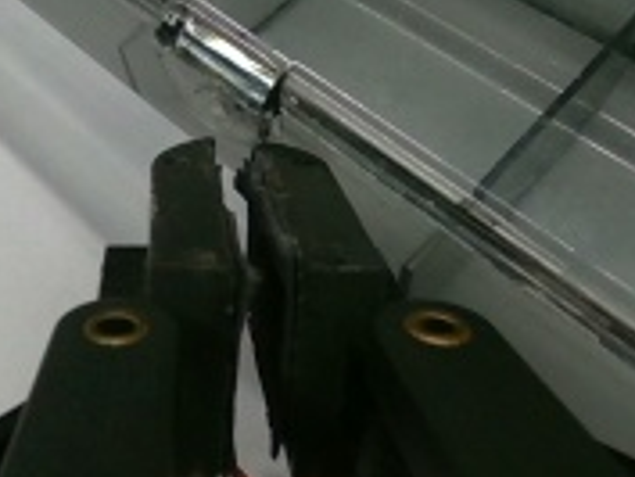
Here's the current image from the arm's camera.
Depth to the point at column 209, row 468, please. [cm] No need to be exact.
8 centimetres
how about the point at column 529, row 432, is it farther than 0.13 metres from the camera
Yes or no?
no
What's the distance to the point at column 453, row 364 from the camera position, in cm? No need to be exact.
7 centimetres
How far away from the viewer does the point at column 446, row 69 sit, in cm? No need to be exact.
15 centimetres
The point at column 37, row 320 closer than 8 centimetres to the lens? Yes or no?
no
